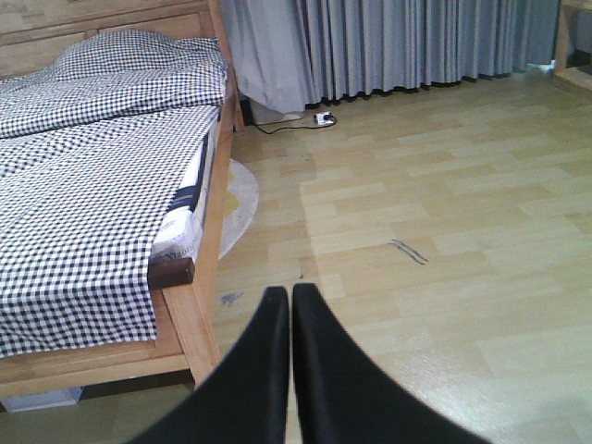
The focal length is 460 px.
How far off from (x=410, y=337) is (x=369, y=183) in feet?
3.070

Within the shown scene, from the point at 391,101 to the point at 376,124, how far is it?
0.408m

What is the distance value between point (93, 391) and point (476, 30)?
2.874m

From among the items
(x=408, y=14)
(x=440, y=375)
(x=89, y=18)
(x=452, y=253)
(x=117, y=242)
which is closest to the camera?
(x=117, y=242)

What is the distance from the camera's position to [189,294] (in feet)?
3.249

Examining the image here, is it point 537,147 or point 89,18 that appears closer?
point 537,147

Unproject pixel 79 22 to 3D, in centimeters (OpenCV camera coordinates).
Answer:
(-114.9, -99.7, 257.2)

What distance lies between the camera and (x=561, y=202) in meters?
1.776

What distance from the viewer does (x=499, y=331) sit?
50.40 inches

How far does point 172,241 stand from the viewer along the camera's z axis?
39.59 inches

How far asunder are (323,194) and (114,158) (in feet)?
3.097

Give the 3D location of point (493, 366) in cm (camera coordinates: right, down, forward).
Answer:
(52.5, 41.8, 118.5)

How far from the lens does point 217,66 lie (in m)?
2.200

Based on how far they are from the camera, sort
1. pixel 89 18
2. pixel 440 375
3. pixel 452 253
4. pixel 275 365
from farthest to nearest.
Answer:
pixel 89 18
pixel 452 253
pixel 440 375
pixel 275 365

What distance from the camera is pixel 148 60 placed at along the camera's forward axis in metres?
2.435

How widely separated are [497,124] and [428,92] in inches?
27.39

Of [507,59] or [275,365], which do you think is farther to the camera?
[507,59]

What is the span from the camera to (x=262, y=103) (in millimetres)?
2856

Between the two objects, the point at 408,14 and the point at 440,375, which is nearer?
the point at 440,375

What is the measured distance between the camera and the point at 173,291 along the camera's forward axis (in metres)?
0.983

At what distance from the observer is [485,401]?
110.3 cm

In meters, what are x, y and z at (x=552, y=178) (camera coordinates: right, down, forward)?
(1.105, -0.102, 1.936)

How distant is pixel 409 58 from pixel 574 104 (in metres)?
0.981
